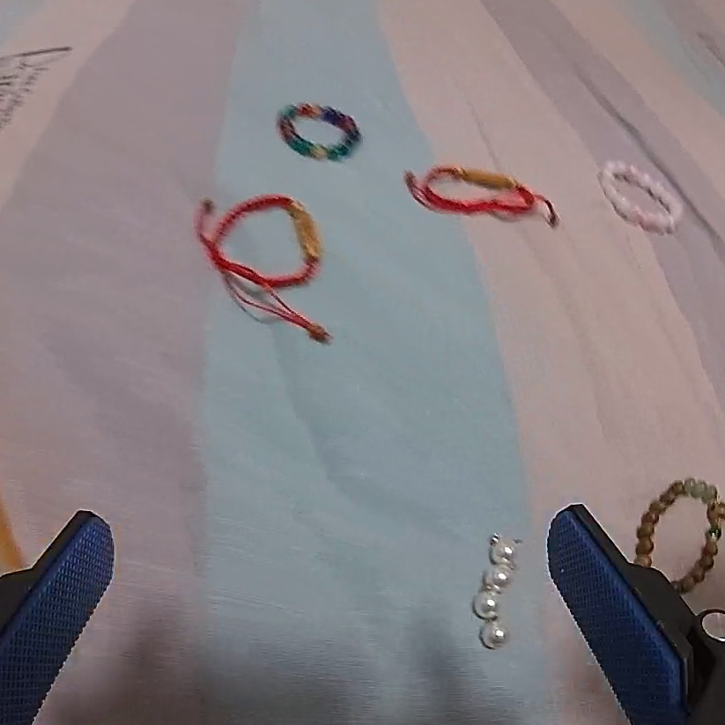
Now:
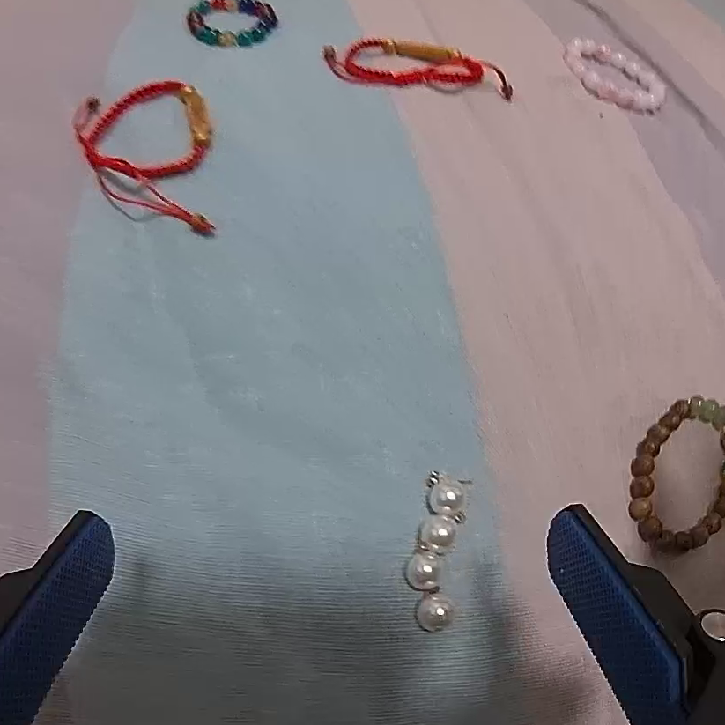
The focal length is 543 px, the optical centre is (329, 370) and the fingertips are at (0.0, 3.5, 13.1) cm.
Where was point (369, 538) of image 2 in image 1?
[447, 580]
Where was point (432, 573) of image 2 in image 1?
[494, 606]
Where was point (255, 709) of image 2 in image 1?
[356, 709]
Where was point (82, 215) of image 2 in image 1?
[213, 311]
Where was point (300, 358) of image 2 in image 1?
[396, 444]
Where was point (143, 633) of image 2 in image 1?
[272, 650]
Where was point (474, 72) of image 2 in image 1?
[528, 203]
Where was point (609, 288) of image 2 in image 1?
[627, 393]
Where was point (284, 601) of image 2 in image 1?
[385, 626]
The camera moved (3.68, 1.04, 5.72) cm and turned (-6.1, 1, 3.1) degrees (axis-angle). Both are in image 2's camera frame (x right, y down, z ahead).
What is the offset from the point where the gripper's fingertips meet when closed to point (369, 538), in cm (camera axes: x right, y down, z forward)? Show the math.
Match in image 1: (447, 580)
Lens distortion: too large to triangulate
Estimated depth ≈ 15.9 cm
Right of the camera ≈ 1.2 cm
Down from the camera ≈ 5.1 cm
Offset = (right, down, depth) - fingertips = (1.2, 5.1, 15.9) - (0.0, 3.5, 13.1) = (1.2, 1.6, 2.8) cm
Would closing now pinch that exact spot? no
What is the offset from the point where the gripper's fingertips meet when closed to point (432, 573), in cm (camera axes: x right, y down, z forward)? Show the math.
Match in image 1: (494, 606)
Lens distortion: too large to triangulate
Estimated depth ≈ 15.4 cm
Right of the camera ≈ 3.1 cm
Down from the camera ≈ 6.2 cm
Offset = (right, down, depth) - fingertips = (3.1, 6.2, 15.4) - (0.0, 3.5, 13.1) = (3.1, 2.7, 2.3) cm
Would closing now pinch that exact spot? no
